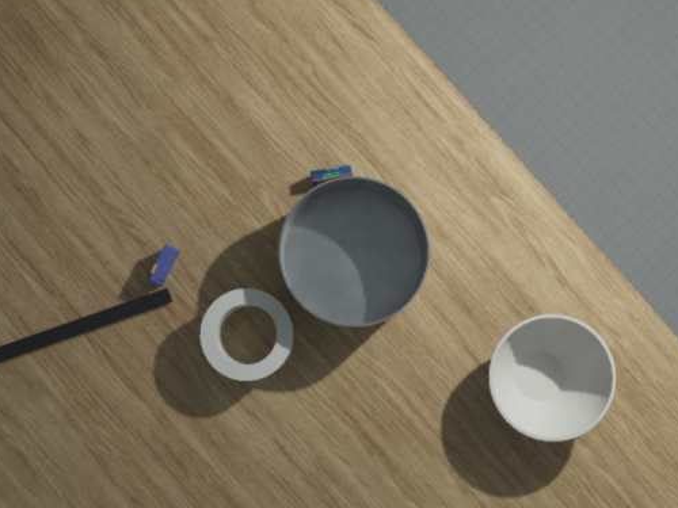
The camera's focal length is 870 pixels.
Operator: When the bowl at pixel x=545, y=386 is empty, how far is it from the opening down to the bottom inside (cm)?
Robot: 6.3 cm
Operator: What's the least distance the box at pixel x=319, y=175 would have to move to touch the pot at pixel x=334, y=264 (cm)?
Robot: 1.2 cm
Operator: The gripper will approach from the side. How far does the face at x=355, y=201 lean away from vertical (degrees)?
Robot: 90 deg
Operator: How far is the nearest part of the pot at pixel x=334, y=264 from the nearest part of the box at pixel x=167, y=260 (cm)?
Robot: 13.4 cm
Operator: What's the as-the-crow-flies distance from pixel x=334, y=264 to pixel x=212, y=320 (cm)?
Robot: 17.4 cm
